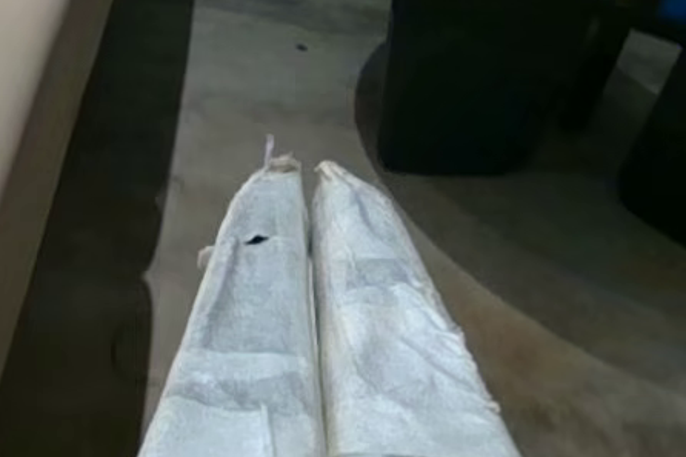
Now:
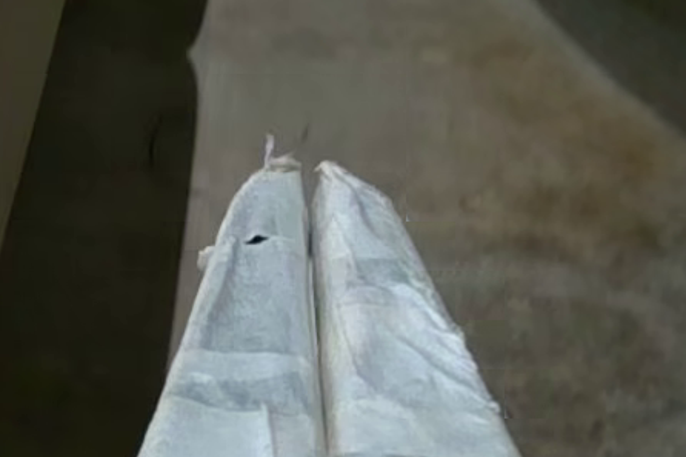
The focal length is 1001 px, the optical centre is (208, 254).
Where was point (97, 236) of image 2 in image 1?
[67, 416]
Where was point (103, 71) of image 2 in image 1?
[72, 289]
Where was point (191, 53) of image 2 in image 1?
[146, 275]
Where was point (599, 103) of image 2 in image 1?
[489, 315]
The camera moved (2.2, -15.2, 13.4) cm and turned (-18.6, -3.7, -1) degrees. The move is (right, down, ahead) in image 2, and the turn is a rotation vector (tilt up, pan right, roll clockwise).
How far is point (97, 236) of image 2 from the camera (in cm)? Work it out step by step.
In image 1: (67, 416)
Lens distortion: small
With the camera's turn undone = (67, 416) rotated by (18.6, 3.7, 1) degrees = (133, 86)
Shift in y = 86 - 236 = -150 px
Pixels from centre = 86 - 254 = -168 px
Depth = (focal length × move down - pixels from centre × move ahead) / shift = (1001 × (-15.2) - (-168) × 13.4) / (-150) = (-15215.2 - (-2251.2)) / (-150) = -12964 / (-150) = 86.4 cm
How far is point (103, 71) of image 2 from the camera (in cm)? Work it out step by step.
In image 1: (72, 289)
Lens distortion: small
With the camera's turn undone = (72, 289) rotated by (18.6, 3.7, 1) degrees = (136, -46)
Shift in y = -46 - 71 = -117 px
Pixels from centre = -46 - 254 = -300 px
Depth = (focal length × move down - pixels from centre × move ahead) / shift = (1001 × (-15.2) - (-300) × 13.4) / (-117) = (-15215.2 - (-4020)) / (-117) = -11195.2 / (-117) = 95.7 cm
